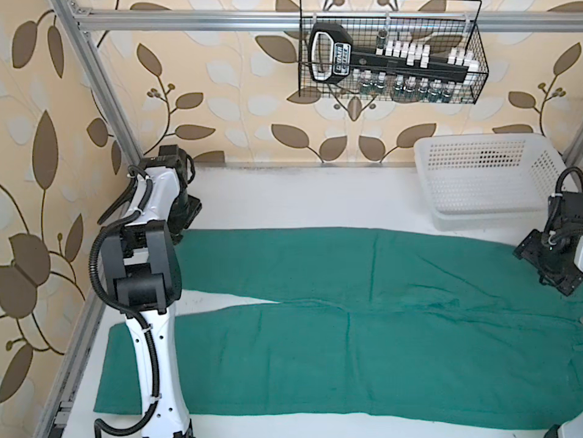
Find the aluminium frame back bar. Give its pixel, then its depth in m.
(275, 21), 0.919 m
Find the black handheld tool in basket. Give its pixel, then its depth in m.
(333, 54), 0.861 m
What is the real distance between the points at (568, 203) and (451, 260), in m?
0.32
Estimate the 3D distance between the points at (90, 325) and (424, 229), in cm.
79.0
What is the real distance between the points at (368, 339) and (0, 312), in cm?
66.4
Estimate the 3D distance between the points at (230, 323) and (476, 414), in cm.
51.0
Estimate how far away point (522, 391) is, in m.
0.86
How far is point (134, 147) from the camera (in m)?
1.21
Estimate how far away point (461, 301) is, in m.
0.93
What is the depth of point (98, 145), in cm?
107.7
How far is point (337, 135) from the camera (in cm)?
119.0
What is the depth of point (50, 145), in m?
0.91
